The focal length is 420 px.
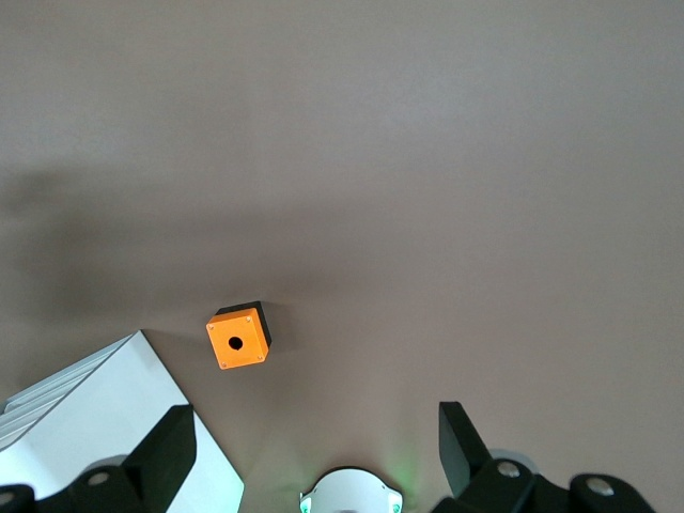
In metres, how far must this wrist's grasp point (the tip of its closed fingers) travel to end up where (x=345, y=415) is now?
0.601

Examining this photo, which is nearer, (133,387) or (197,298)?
(133,387)

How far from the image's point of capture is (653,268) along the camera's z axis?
640 millimetres

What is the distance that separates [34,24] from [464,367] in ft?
2.686

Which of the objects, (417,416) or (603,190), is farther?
(417,416)

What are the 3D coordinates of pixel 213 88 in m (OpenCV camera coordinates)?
(-0.187, -0.242, 0.586)

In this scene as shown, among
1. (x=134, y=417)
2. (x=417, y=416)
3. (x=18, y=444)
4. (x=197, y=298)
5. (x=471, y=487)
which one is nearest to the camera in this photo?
(x=471, y=487)

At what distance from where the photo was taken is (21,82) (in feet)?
1.936

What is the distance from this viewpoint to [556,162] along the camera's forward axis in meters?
0.601

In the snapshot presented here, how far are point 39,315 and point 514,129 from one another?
81.2cm

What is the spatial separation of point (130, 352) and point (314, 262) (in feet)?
1.036

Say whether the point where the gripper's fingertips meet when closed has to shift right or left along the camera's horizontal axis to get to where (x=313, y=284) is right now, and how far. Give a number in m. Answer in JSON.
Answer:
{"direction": "left", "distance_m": 0.038}

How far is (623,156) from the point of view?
59.6cm

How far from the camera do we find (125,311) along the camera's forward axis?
0.682 m

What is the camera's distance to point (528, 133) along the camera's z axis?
0.591 m

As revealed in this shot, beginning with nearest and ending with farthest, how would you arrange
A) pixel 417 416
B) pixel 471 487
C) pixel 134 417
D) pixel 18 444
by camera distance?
pixel 471 487
pixel 18 444
pixel 134 417
pixel 417 416

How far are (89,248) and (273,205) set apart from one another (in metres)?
0.306

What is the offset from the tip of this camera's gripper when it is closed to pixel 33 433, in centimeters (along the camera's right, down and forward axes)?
(-31.8, 12.6, 27.0)

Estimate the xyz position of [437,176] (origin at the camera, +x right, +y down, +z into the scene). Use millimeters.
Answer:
(138, -120, 611)

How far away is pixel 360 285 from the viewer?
2.164ft

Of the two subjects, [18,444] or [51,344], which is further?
[51,344]

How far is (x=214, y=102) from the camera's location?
0.591 metres

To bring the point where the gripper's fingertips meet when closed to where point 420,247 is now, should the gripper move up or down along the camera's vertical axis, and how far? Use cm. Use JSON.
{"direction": "up", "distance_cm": 7.6}

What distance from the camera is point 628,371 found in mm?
688

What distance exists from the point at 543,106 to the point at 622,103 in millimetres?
110

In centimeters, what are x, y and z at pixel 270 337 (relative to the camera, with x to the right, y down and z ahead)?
(-12.2, 13.1, 68.7)

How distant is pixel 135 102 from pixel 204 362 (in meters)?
0.424
